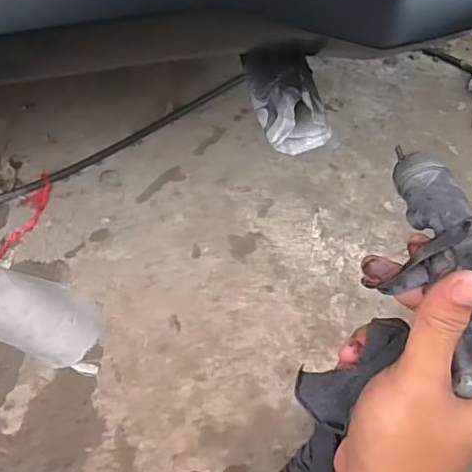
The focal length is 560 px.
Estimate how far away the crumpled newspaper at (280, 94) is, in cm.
67.7
